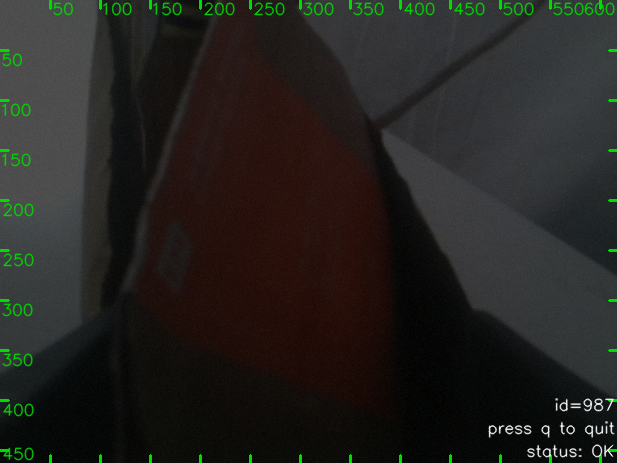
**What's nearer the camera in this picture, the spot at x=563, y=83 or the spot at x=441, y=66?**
The spot at x=563, y=83.

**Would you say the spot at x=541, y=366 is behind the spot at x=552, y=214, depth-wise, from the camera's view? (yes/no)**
No.

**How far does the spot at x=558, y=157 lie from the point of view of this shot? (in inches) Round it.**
~19 inches.

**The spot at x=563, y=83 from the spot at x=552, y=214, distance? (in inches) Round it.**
~6 inches.

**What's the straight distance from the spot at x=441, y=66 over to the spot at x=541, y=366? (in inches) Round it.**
~21 inches.

